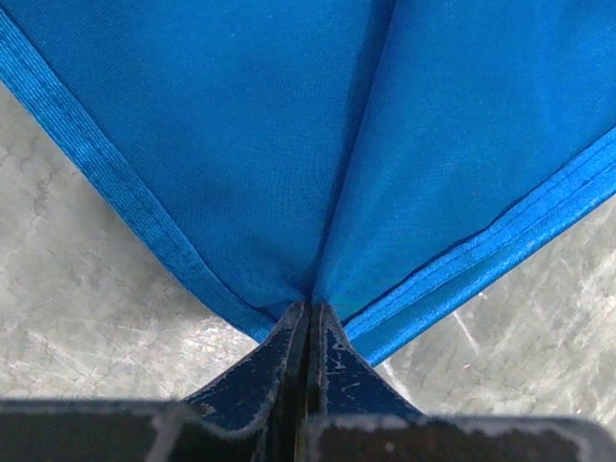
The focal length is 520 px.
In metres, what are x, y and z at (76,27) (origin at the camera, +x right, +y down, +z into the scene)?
(-0.047, -0.041, 0.109)

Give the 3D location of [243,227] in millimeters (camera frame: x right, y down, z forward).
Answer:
(-16, -1, 135)

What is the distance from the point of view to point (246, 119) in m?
0.126

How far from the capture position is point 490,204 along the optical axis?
0.508ft

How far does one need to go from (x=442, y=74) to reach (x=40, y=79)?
0.092 m

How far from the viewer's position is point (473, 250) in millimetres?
157

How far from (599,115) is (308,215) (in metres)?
0.094

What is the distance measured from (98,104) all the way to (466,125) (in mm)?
92

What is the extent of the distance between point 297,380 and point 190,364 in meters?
0.069

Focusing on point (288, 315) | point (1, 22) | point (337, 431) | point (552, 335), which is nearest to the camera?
point (337, 431)

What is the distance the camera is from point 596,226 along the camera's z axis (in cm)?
17.5

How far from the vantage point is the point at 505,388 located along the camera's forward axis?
0.640 ft

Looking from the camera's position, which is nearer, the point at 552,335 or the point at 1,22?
the point at 1,22

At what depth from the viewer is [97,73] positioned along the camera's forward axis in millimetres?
113

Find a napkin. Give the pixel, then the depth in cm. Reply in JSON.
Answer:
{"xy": [220, 91], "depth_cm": 12.2}

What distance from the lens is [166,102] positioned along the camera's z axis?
119 millimetres

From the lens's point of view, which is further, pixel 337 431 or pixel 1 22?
pixel 1 22

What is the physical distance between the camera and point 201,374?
0.154 meters
